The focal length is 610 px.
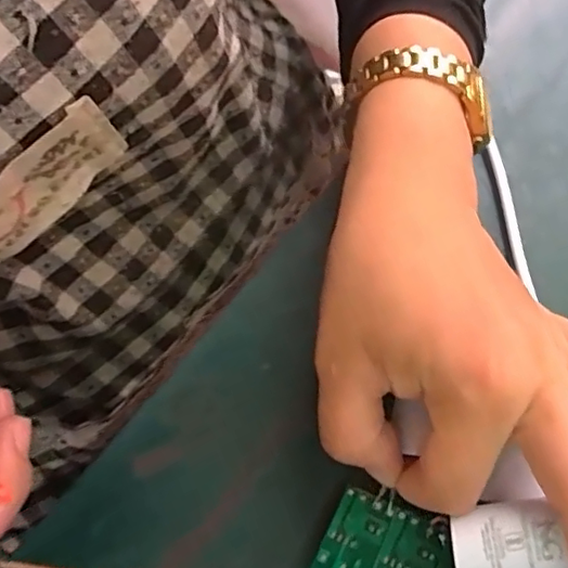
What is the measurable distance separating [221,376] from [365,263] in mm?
91

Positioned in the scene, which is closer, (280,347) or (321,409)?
(321,409)

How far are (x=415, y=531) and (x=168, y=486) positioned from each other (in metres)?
0.094

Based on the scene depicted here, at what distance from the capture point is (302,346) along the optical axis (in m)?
0.246

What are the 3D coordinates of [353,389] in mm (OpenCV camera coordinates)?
(23, 33, 192)

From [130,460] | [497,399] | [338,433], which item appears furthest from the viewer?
[130,460]

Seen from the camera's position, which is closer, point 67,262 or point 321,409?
point 321,409

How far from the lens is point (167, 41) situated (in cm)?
18.5

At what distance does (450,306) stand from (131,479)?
0.142 metres

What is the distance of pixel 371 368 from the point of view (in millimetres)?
188

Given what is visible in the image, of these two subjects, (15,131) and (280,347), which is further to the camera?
(280,347)

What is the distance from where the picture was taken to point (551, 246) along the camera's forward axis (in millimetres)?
261

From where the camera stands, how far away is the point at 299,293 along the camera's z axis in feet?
0.815

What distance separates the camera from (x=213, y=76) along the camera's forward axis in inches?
8.32

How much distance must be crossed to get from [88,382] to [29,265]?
0.086 meters

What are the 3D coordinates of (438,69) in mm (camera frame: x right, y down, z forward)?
(57, -78, 218)

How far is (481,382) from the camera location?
0.168 m

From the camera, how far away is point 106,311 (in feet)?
0.888

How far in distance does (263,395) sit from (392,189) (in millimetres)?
101

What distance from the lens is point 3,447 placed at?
0.217 metres

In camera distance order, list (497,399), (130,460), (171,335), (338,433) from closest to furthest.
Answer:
(497,399), (338,433), (130,460), (171,335)

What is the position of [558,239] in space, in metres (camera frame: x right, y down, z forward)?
(0.124, -0.020, 0.262)

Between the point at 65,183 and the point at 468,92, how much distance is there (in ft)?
0.466
